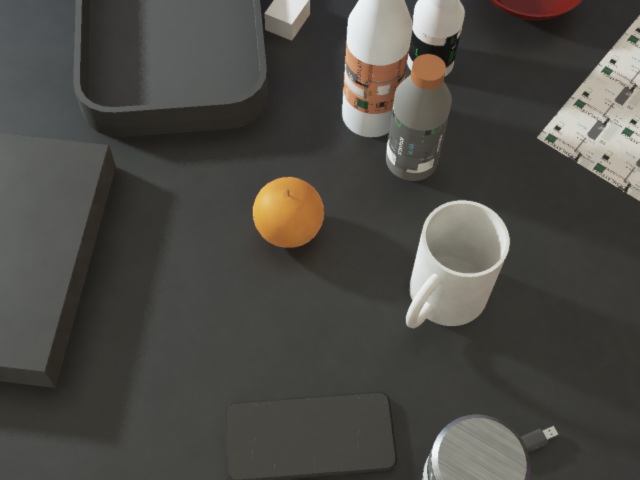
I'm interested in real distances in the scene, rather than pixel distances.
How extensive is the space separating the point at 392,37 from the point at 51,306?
0.39 metres

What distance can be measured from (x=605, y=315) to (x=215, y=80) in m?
0.47

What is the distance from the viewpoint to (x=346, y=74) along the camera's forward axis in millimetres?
898

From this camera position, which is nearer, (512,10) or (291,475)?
(291,475)

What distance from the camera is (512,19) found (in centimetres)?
103.6

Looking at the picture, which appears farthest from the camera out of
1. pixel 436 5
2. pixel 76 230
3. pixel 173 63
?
pixel 173 63

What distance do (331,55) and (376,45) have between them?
0.18 metres

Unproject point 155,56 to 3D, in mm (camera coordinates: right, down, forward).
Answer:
(-179, -200, 997)

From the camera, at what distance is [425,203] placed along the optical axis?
36.06 inches

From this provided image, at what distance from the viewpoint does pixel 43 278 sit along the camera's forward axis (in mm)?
825

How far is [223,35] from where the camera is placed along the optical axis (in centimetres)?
101.3

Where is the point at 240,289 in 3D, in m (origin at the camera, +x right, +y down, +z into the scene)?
(-0.075, 0.047, 0.866)

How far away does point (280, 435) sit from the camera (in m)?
0.79

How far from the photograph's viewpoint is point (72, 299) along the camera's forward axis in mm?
835

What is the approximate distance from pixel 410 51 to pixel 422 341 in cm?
32.5

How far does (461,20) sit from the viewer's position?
0.93 metres

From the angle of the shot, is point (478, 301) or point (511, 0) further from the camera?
point (511, 0)
